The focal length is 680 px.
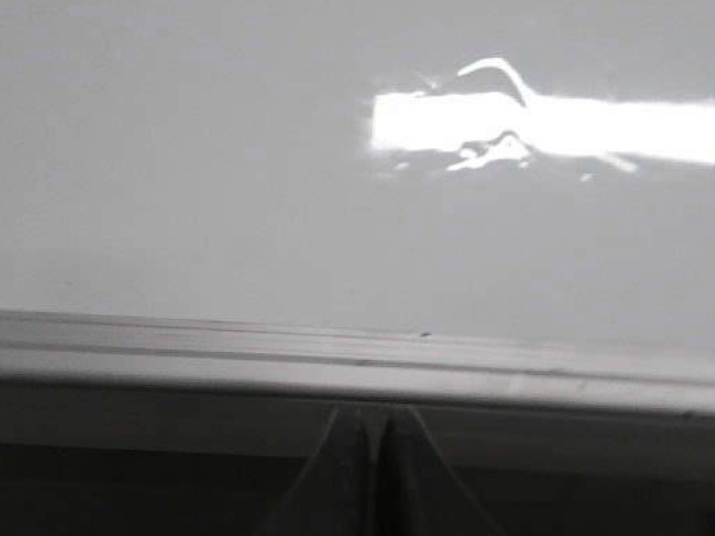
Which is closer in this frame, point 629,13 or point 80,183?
point 80,183

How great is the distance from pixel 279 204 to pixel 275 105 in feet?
0.111

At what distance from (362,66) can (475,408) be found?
0.119 m

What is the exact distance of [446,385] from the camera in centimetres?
20.6

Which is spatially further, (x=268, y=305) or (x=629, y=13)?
(x=629, y=13)

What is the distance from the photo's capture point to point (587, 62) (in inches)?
9.31

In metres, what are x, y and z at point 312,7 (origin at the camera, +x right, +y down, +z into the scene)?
(-0.015, -0.089, 0.231)

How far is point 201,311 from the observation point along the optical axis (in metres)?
0.210

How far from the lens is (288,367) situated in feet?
0.672

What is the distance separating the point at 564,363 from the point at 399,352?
0.052 m

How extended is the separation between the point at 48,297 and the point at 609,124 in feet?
0.625

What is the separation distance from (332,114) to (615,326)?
11.6 cm

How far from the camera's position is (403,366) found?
0.208 metres

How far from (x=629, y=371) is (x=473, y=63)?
11.5 cm

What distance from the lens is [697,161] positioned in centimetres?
23.3

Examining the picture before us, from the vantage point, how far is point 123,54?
0.734 feet

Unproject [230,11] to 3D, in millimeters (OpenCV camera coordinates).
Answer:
(-42, -86, 229)

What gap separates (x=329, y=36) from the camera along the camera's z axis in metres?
0.230

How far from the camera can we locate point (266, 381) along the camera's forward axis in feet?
0.663

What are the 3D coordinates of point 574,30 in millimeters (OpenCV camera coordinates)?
(76, -84, 238)

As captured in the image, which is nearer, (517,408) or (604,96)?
(517,408)
